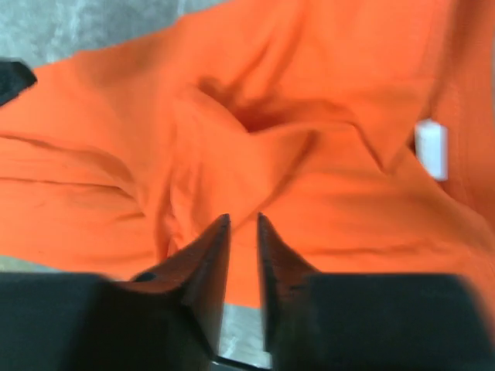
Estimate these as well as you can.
- In a selfie-style mirrored version of this photo, is the small white tag at <430, 134> on the right side?
1. no
2. yes
- 1. no
- Scanning the gripper left-to-right across the camera view, does it line up with the small white tag at <430, 134> after or before crossing where it is now?
1. before
2. after
- 2. after
